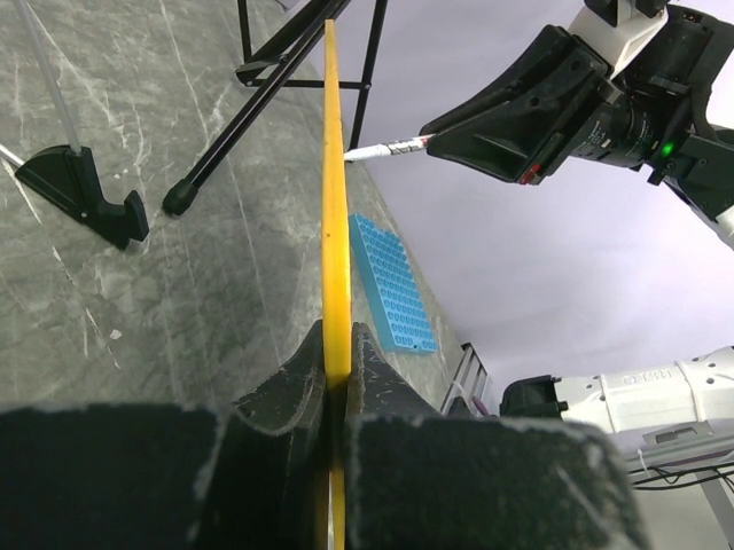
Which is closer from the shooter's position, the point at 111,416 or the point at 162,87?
the point at 111,416

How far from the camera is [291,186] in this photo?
1.747 feet

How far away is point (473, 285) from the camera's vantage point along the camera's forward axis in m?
0.818

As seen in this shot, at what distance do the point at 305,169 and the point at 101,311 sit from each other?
1.209 feet

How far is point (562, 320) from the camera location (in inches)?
30.70

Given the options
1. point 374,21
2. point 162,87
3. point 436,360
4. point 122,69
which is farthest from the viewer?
point 436,360

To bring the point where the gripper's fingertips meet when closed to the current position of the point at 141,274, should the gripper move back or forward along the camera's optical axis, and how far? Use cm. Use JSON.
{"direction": "forward", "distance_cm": 14.9}

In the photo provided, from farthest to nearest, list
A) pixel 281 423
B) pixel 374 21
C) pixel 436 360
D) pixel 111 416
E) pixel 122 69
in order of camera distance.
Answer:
pixel 436 360 → pixel 374 21 → pixel 122 69 → pixel 281 423 → pixel 111 416

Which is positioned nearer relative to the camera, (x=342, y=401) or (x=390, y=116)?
(x=342, y=401)

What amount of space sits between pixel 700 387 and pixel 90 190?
56.0 cm

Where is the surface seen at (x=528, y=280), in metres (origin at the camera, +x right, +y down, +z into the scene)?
(0.284, 0.004, 0.783)

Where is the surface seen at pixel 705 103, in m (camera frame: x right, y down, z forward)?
(0.265, -0.136, 0.346)

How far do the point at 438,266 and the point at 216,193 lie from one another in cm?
50.7

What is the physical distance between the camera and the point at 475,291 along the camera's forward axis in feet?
2.686

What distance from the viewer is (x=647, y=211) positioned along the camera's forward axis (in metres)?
0.699

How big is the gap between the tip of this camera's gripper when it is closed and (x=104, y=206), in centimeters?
20.7

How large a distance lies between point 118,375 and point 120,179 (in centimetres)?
14.5

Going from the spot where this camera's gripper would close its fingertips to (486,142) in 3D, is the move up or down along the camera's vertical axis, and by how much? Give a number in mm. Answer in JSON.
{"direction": "up", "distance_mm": 118}

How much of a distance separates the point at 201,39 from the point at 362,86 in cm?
19.8

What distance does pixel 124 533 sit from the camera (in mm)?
29

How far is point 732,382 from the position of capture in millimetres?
441

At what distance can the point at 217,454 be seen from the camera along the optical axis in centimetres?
3.4

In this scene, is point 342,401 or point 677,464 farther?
point 677,464

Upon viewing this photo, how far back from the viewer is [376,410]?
3.06 inches

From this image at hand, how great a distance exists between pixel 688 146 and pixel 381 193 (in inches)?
21.23

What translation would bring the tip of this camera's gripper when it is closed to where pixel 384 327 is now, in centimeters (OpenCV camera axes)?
(3.0, 4.3, 40.3)

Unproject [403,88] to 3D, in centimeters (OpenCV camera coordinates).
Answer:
(6.6, -33.0, 78.1)
